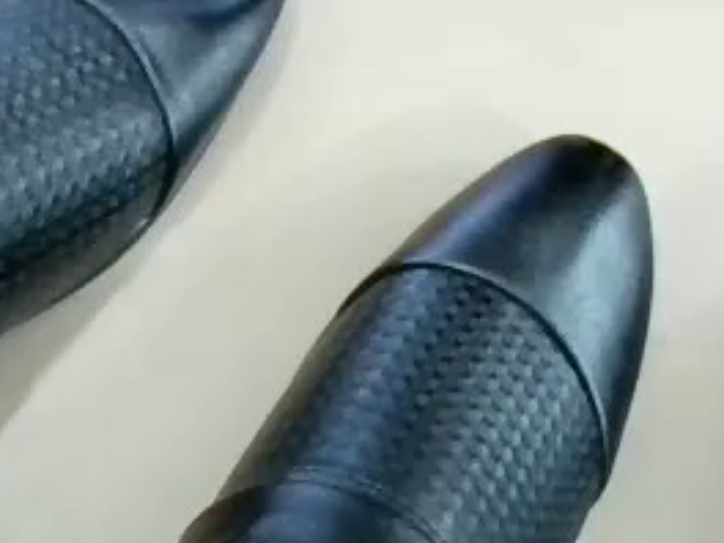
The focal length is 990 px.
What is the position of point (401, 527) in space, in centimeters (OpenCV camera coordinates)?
(0.8, 5.0, 19.1)

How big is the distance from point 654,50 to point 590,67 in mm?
26

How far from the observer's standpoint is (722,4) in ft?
1.092

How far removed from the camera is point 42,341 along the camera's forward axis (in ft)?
0.845

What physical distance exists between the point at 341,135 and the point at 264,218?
34 mm

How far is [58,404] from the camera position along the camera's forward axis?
25.4 cm

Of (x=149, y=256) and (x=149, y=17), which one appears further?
(x=149, y=256)

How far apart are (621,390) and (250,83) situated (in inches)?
5.36

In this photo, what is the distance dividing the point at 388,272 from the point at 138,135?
0.232ft

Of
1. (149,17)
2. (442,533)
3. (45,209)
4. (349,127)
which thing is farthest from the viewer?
(349,127)

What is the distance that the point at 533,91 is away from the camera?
0.307 metres

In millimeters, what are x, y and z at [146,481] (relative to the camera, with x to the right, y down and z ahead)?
(-57, 55, 253)

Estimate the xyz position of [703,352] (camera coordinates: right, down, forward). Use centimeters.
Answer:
(10.5, 2.3, 29.5)

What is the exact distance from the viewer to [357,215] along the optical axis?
0.284m

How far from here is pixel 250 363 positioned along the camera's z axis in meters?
0.267

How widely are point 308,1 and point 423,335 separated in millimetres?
126

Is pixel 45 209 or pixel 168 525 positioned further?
pixel 168 525

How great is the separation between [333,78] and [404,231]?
0.051m

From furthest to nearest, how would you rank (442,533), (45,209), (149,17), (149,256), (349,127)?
1. (349,127)
2. (149,256)
3. (149,17)
4. (45,209)
5. (442,533)

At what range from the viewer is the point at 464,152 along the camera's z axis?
0.296 m

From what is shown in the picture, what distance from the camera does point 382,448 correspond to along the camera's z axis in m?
0.204

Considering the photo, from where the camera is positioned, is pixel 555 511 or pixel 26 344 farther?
pixel 26 344

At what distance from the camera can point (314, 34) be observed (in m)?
0.297
